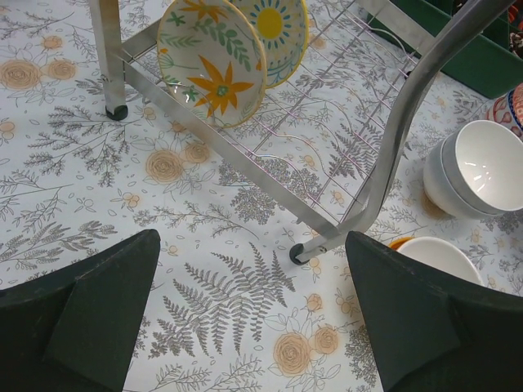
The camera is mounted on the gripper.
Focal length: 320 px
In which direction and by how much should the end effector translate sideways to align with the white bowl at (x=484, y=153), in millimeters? right: 301 millimeters
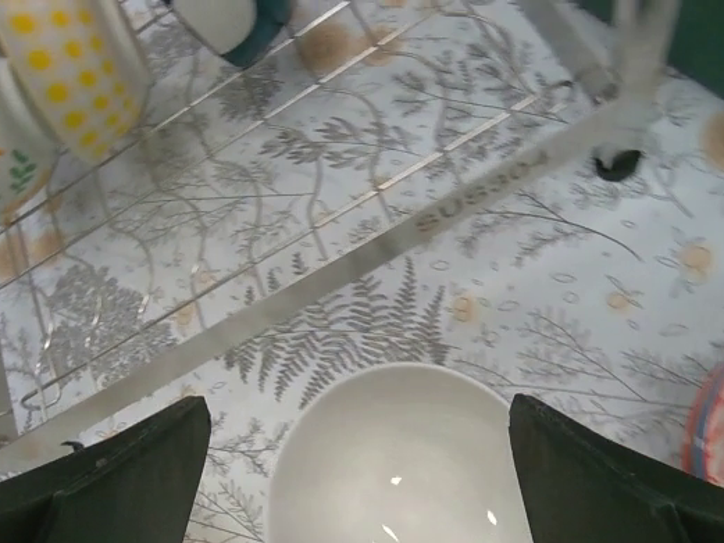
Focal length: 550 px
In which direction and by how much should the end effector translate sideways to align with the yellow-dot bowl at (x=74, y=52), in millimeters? left: 149 millimeters
